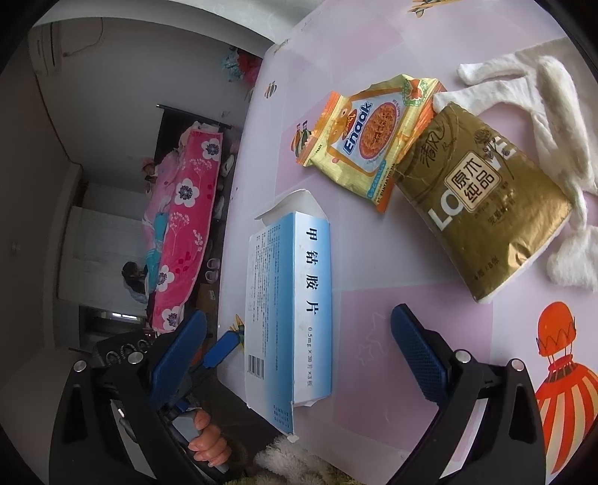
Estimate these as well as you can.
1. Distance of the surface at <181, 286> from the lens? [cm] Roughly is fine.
I'd estimate 177 cm.
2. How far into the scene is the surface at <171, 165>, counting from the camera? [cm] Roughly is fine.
That's 213 cm.
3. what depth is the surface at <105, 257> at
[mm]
2866 mm, roughly.
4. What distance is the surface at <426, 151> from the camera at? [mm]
Approximately 82 mm.
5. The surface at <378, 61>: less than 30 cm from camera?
Yes.
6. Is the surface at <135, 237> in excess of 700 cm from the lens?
No.
